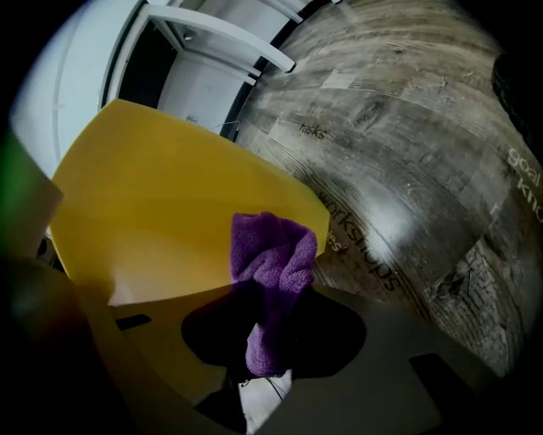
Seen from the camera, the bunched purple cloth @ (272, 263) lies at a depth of 99 millimetres.
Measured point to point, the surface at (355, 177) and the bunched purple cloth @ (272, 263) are 183 millimetres apart.
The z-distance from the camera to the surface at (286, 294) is 90 millimetres.
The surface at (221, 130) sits 1020 millimetres from the camera.
